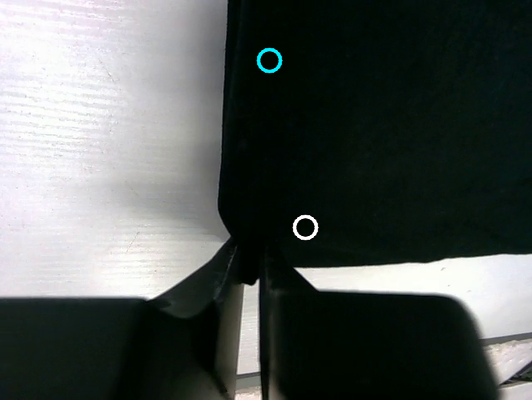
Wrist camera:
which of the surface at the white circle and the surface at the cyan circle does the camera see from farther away the surface at the white circle
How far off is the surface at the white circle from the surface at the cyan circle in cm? 7.9 cm
